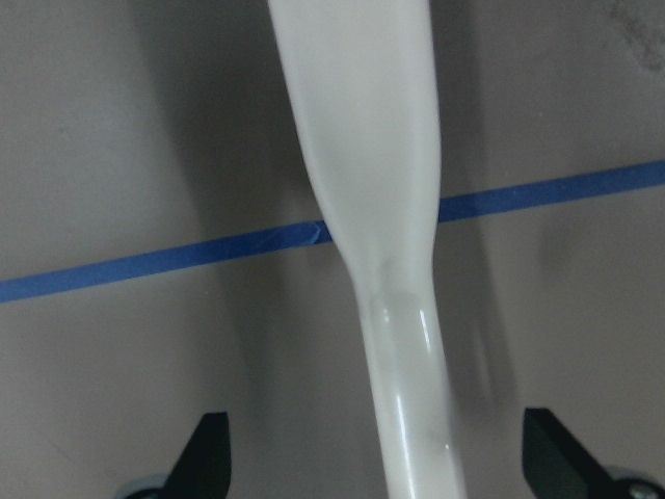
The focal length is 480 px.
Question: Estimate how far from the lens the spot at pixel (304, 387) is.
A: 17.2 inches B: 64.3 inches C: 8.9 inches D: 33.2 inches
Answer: C

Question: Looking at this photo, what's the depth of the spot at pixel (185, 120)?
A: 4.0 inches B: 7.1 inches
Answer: B

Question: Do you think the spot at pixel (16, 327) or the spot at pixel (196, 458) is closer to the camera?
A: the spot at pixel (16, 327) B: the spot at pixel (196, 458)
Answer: B

